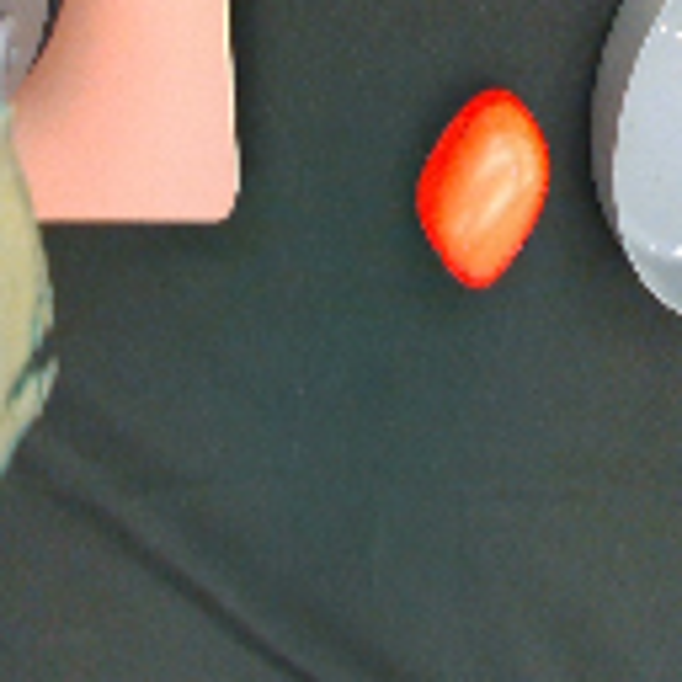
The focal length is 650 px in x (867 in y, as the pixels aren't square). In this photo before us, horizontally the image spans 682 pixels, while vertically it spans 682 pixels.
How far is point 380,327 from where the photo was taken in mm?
323

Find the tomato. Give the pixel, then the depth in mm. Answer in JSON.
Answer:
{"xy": [482, 189], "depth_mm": 267}

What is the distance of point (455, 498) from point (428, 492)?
1.5cm

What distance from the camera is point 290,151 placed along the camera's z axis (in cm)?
29.6

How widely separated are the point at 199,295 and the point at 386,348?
0.094 meters

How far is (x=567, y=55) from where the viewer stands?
288 millimetres

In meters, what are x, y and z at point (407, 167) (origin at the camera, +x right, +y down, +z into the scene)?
(0.031, -0.062, 0.300)

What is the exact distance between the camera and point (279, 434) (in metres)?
0.339

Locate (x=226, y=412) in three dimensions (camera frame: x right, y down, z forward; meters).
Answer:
(-0.058, 0.025, 0.334)

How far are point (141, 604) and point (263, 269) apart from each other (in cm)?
16.5

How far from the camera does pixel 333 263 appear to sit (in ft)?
1.024

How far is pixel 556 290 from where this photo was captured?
1.055ft

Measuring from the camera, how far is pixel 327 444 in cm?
34.2

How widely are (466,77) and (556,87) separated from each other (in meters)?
0.041

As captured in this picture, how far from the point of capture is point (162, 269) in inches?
12.14
